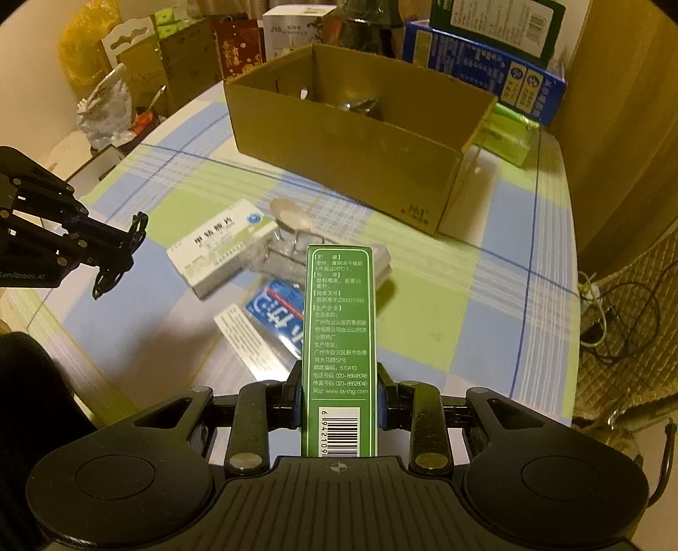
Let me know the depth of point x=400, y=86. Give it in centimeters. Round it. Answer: About 43 cm.
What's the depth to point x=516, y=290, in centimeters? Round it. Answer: About 34 cm.
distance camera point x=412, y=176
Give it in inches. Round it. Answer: About 13 in.
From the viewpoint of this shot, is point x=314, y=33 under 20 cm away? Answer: No.
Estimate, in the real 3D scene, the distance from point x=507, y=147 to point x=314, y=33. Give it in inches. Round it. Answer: About 16 in.
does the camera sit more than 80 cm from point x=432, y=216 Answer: No.
